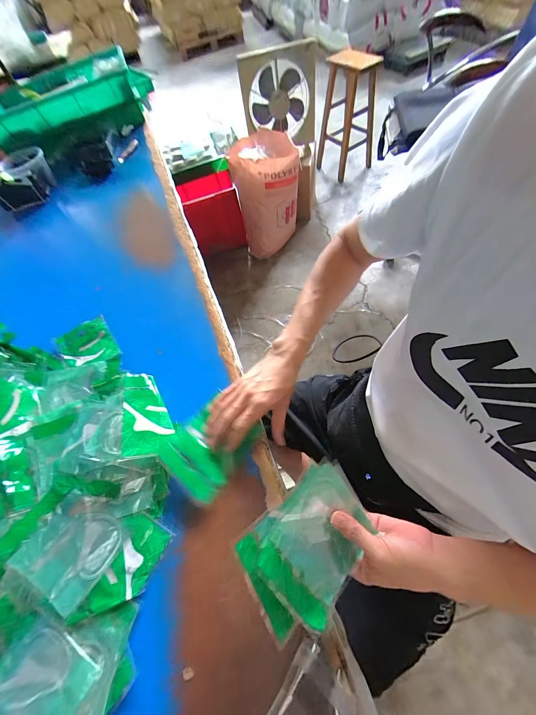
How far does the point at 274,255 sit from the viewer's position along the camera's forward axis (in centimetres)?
155.4

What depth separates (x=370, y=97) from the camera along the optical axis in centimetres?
139.0

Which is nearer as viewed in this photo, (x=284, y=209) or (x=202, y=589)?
(x=202, y=589)

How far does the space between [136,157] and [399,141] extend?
1.029 metres

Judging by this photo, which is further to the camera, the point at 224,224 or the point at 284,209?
the point at 224,224

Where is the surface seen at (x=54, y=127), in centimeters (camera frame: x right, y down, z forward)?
(-84.9, -91.5, 101.7)

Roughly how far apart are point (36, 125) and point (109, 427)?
133.7cm

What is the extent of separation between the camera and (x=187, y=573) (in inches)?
12.79

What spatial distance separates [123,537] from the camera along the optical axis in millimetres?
340

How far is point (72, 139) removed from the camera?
1023mm

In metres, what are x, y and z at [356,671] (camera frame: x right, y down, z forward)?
(0.093, 0.331, 0.269)

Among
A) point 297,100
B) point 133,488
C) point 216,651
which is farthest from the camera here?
point 297,100

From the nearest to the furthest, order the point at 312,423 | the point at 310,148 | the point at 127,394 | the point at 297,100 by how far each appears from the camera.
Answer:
1. the point at 127,394
2. the point at 312,423
3. the point at 297,100
4. the point at 310,148

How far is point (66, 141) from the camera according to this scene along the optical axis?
1029mm

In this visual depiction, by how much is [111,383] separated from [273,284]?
4.079 feet

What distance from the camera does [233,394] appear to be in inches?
15.26

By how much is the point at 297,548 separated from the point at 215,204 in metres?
1.568

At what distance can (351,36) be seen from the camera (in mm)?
1816

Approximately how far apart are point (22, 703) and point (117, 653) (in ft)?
0.330

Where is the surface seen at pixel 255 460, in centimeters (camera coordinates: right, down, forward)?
(-1.8, 15.0, 37.4)

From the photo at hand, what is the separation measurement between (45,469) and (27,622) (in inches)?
6.76

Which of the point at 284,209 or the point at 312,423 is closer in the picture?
the point at 312,423

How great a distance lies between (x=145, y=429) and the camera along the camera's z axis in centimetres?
38.2
